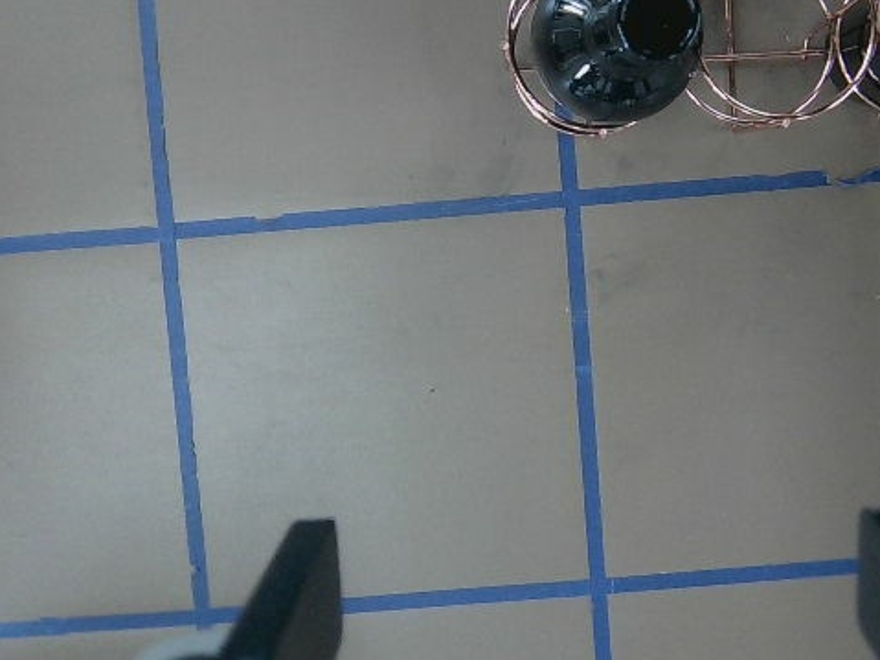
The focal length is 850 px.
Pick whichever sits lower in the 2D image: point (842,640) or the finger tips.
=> Point (842,640).
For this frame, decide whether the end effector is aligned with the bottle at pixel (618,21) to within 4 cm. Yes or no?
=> No.
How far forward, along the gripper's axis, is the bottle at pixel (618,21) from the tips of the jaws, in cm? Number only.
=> 11.0
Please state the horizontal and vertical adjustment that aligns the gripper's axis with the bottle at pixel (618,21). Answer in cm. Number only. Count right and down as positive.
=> (1.5, -10.6)
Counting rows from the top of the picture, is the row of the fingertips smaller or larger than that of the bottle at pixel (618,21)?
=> Larger.
